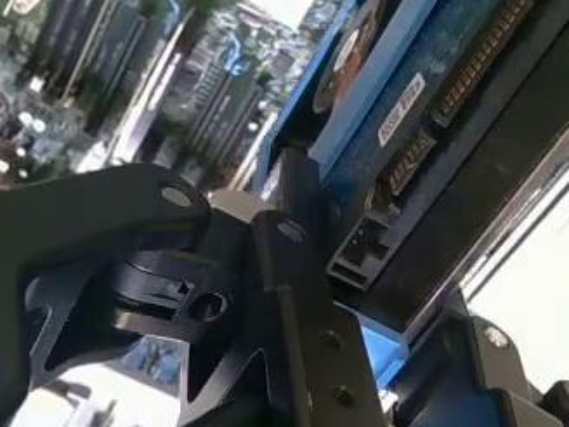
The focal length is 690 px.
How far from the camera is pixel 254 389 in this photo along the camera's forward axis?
9.1 centimetres

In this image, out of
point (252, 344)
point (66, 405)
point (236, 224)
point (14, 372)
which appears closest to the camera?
point (14, 372)

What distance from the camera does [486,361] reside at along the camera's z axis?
11.0cm

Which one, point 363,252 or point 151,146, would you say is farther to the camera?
point 151,146

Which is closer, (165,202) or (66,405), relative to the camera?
(165,202)

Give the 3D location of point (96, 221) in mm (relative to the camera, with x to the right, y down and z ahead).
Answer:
(-25, 1, 94)

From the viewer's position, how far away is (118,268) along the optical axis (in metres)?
0.101

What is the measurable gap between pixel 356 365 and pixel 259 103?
379 mm

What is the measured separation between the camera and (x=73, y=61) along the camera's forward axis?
446 millimetres

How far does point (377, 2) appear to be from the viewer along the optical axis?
0.547ft

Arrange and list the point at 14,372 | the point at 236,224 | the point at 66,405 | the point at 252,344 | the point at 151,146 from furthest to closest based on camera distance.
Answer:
the point at 66,405
the point at 151,146
the point at 236,224
the point at 252,344
the point at 14,372

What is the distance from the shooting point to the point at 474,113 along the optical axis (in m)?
0.110

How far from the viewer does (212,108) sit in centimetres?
45.3

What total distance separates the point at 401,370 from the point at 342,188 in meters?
0.036

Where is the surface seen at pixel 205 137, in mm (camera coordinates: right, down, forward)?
(-52, -50, 469)

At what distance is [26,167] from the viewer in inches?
18.96

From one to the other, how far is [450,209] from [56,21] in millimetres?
381

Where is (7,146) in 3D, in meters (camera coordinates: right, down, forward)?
(-0.185, -0.044, 0.475)

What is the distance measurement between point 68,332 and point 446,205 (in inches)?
2.46

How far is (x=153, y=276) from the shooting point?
0.337 ft

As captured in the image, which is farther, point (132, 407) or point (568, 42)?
point (132, 407)

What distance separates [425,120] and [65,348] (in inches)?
2.58

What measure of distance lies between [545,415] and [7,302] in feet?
0.240
